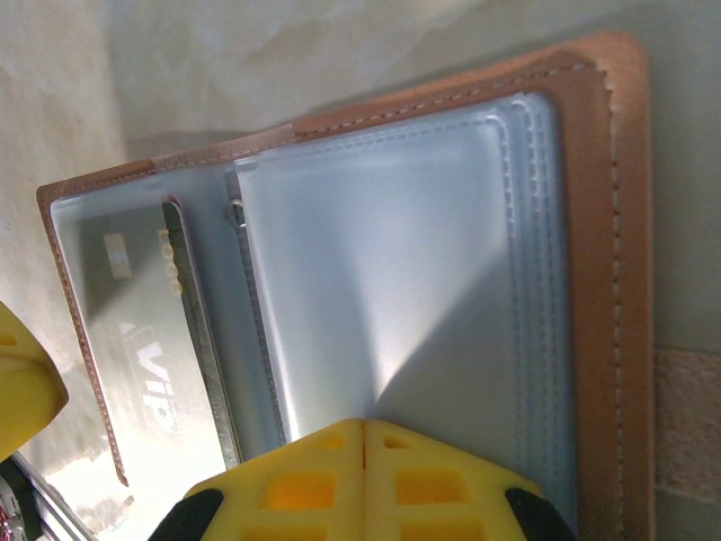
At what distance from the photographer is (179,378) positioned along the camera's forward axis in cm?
10.4

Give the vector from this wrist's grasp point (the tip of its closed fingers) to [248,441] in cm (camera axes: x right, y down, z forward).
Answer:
(-2.7, 0.4, 1.1)

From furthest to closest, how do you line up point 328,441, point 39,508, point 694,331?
point 39,508 > point 328,441 > point 694,331

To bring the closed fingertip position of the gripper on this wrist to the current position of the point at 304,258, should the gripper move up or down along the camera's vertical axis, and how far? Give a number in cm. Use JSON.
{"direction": "up", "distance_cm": 3.9}

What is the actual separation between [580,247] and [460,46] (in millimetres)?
35

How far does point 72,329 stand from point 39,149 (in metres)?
0.08

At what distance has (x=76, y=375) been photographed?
20.4cm

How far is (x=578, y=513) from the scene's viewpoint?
0.226 feet

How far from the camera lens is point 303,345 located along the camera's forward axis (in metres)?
0.09

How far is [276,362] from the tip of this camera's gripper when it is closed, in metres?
0.03

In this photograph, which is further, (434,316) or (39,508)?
(39,508)

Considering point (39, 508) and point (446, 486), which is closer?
point (446, 486)

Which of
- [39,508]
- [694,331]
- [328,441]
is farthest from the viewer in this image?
[39,508]

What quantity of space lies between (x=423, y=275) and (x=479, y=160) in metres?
0.02

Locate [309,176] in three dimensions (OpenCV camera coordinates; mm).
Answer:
(-9, -18, 81)

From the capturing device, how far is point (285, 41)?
0.09 metres

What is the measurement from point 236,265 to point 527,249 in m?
0.06

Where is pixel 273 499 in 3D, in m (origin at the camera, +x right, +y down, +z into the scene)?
(-0.013, 0.034, 0.068)

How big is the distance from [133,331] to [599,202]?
10.4cm

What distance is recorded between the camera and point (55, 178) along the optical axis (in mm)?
165

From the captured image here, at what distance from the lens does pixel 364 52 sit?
0.253 feet

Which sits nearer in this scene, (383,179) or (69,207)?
(383,179)

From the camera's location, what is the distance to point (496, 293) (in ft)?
0.22

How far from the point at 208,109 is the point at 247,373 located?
0.06m

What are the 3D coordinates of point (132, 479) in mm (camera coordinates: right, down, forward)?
(-69, 61, 132)

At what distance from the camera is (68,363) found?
0.21 meters

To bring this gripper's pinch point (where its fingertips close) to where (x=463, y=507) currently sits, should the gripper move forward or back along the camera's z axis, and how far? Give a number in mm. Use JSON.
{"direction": "back", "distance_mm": 34}
